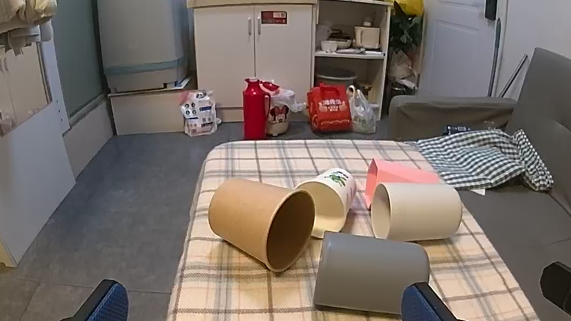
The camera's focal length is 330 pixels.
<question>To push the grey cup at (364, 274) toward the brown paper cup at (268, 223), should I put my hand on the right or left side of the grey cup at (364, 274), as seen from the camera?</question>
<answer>right</answer>
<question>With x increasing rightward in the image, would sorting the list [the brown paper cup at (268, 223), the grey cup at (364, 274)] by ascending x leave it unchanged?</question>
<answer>yes</answer>
